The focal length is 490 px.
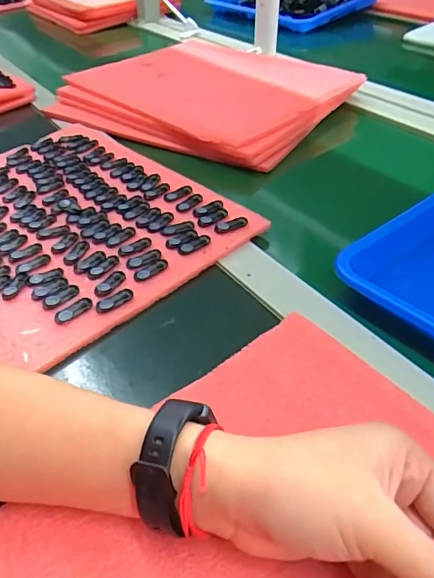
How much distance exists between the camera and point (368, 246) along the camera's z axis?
41.0 centimetres

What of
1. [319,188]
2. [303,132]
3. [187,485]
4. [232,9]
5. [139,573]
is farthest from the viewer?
[232,9]

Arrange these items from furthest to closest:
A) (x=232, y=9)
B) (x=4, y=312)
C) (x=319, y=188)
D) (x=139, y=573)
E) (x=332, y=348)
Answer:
(x=232, y=9) → (x=319, y=188) → (x=4, y=312) → (x=332, y=348) → (x=139, y=573)

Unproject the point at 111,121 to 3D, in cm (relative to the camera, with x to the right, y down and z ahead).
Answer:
(-14.1, -22.5, 64.7)

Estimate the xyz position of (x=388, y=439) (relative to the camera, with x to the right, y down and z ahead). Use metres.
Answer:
(0.075, 0.066, 0.223)

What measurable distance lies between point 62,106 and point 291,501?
0.65 meters

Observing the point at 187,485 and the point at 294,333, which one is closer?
the point at 187,485

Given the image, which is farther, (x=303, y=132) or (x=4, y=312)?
(x=303, y=132)

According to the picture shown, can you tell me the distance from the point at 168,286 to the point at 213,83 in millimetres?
369

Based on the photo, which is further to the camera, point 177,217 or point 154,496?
point 177,217

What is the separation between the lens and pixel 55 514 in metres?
0.26

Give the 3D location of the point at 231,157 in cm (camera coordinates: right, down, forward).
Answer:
(1.6, -15.0, 55.6)

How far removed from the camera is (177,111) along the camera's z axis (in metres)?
0.65

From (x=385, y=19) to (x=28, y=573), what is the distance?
1167 millimetres

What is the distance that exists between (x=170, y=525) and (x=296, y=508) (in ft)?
0.20

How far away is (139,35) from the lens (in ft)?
3.53

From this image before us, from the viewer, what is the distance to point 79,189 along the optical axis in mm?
515

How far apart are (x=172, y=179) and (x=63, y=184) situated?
119 millimetres

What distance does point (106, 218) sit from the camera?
46.9cm

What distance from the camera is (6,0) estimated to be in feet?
4.55

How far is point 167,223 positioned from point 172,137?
181mm

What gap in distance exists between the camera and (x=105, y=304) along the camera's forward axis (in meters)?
0.38

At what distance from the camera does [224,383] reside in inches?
12.73
